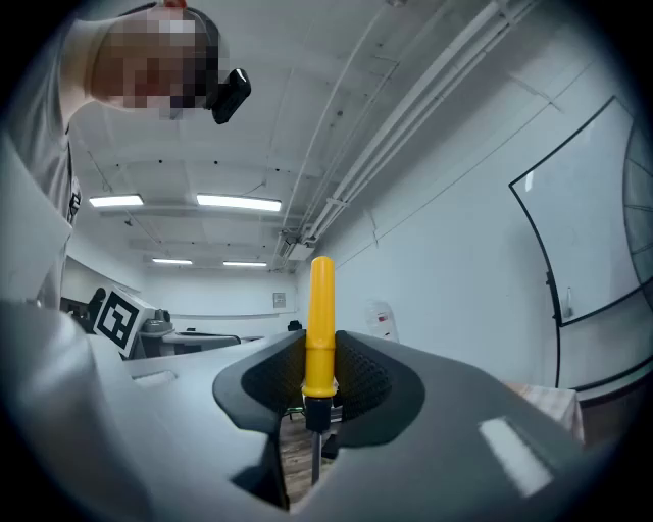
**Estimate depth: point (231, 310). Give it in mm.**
4250 mm

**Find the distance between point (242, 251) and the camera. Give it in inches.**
159.6 in

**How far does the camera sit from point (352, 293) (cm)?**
251.8 cm

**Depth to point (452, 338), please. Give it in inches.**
42.2 in

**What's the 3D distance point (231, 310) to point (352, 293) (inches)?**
156.7 in

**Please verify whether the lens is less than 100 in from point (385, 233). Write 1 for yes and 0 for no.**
1

